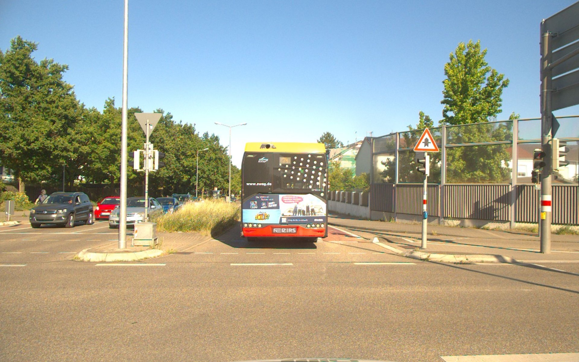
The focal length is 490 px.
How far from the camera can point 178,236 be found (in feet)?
60.4

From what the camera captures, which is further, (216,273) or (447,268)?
(447,268)

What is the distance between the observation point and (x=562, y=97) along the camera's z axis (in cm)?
1432

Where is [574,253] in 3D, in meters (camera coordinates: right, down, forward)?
(8.23, 2.12, 14.29)

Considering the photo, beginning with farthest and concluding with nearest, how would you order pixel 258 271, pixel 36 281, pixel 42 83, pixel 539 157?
1. pixel 42 83
2. pixel 539 157
3. pixel 258 271
4. pixel 36 281

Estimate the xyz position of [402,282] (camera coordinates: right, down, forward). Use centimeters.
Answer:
(202, 186, 908)

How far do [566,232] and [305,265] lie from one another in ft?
54.1

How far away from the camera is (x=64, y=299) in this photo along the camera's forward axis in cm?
745

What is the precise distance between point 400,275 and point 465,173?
20.7 metres

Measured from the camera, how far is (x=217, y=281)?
29.6 ft

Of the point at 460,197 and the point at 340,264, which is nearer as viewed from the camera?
the point at 340,264

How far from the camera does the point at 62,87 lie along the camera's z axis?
42831mm

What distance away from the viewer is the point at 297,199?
13732mm

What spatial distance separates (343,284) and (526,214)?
18.6m

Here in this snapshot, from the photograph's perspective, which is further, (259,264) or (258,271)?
(259,264)

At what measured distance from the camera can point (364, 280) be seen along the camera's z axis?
9.17m

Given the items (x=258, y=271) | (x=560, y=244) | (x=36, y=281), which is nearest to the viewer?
(x=36, y=281)

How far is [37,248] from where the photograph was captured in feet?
49.4

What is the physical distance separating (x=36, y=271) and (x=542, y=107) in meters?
14.0

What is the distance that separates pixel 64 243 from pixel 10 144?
89.3ft

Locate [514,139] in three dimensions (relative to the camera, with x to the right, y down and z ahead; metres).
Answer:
(11.08, -1.83, 24.44)

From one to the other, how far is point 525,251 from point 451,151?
14990 millimetres

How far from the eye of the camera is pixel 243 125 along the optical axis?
5135 cm
